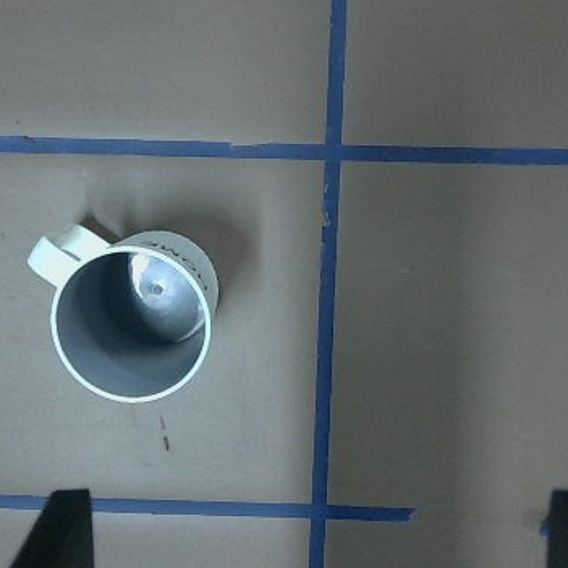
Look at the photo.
The end effector points straight at the handle after shifting 12cm to the left and 2cm up.
The lateral move that lines the hand up with the cup is 9cm to the left.
